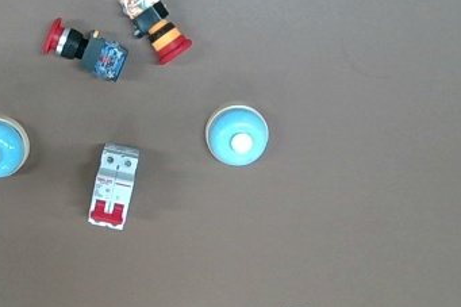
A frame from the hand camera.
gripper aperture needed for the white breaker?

About 36 mm across.

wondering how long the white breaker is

Looks like 80 mm.

